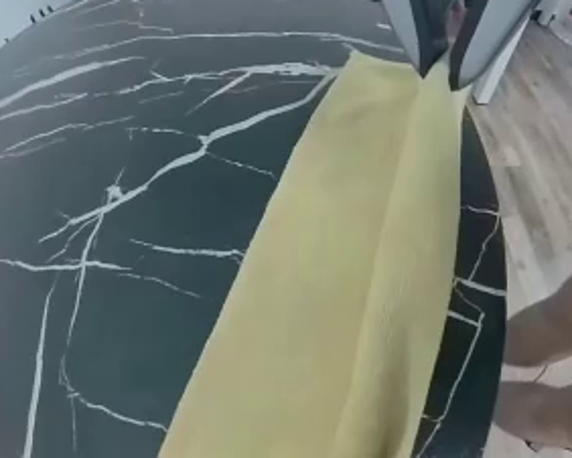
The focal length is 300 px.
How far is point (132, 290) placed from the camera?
5.84 inches

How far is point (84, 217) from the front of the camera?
177 mm

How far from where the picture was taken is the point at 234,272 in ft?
0.473

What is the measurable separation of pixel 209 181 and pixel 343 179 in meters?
0.071

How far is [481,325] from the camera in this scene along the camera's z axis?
0.374 ft

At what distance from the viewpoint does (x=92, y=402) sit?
124mm

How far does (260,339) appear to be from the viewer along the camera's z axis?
0.414ft

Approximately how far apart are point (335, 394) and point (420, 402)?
36mm

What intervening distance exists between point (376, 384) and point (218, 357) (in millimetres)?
69

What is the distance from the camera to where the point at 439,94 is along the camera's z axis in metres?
0.159

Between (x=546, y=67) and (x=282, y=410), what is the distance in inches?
81.91

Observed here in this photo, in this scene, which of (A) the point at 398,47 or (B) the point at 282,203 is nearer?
(B) the point at 282,203

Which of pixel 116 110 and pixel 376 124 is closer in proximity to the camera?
pixel 376 124

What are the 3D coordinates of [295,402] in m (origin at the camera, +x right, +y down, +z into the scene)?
(0.002, 0.070, 0.111)

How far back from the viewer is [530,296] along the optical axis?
2.460 feet

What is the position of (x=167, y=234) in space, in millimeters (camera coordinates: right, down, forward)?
(-61, 1, 161)

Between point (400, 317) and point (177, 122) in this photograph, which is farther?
point (177, 122)

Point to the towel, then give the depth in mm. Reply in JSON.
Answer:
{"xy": [347, 276], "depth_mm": 137}
